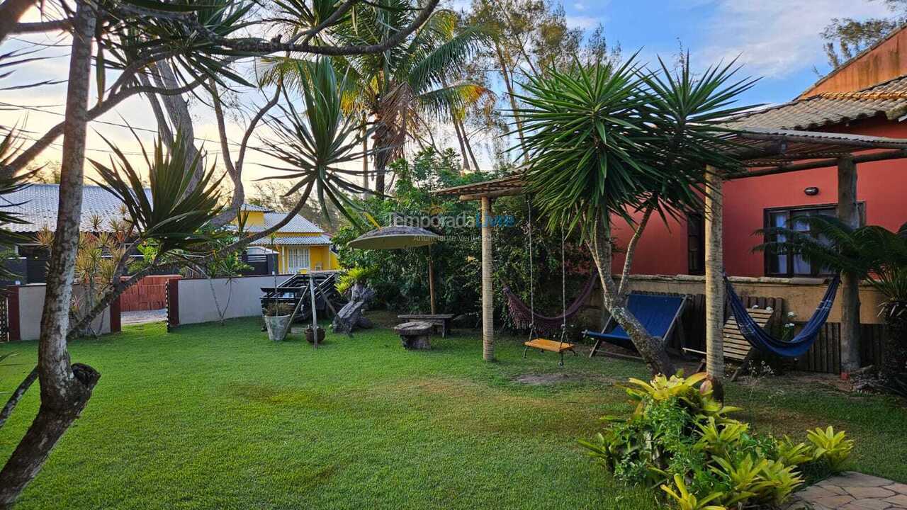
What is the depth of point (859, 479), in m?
3.291
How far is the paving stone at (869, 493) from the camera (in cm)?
309.8
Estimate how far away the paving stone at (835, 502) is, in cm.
299.2
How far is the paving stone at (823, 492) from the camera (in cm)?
311.9
